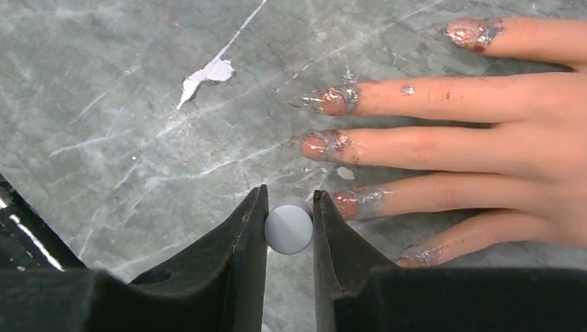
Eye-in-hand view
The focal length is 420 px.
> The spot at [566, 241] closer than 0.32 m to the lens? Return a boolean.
true
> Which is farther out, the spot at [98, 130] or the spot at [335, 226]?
the spot at [98, 130]
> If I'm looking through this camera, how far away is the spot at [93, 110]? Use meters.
0.222 m
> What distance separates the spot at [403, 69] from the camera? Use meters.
0.185 m
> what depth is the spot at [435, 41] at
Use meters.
0.180 m
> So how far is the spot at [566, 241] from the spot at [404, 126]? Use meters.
0.078 m
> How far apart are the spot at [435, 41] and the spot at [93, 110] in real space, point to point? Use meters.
0.176 m
